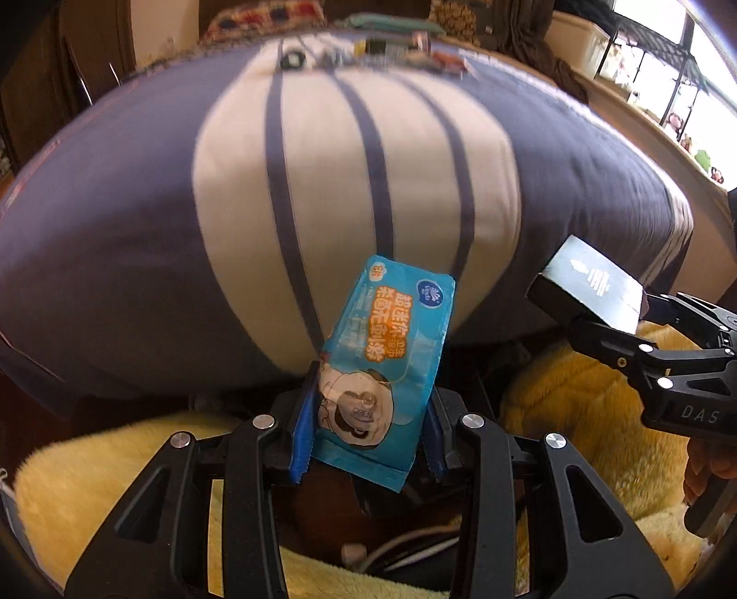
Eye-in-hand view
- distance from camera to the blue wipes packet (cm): 9.6
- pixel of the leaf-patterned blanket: not in the image
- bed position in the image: [138, 208]
